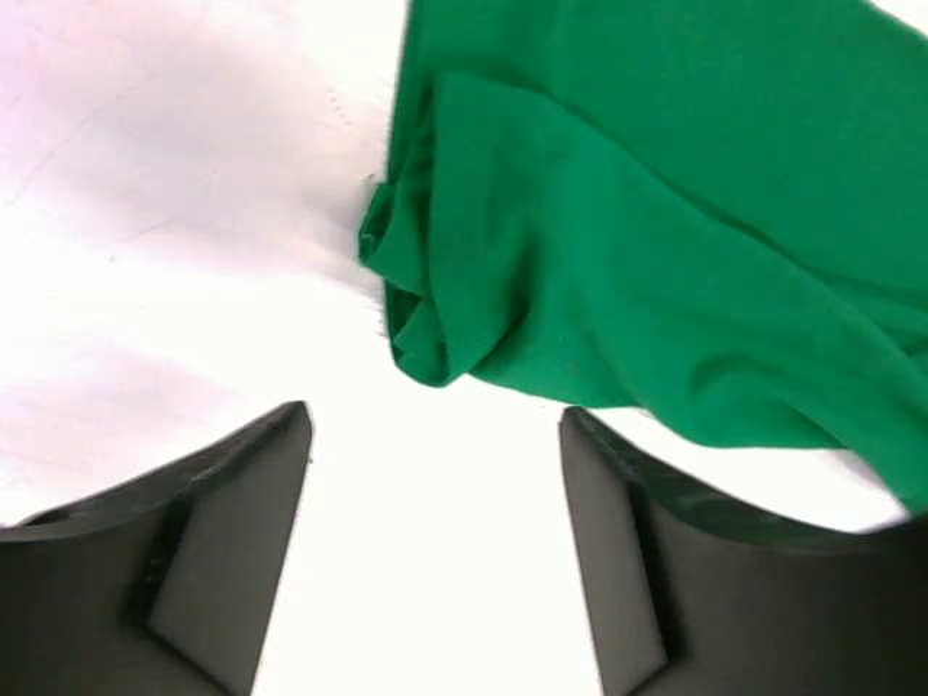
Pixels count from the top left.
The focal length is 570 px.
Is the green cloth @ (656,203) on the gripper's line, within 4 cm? nope
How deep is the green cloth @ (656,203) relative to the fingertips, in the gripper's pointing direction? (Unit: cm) 10.7
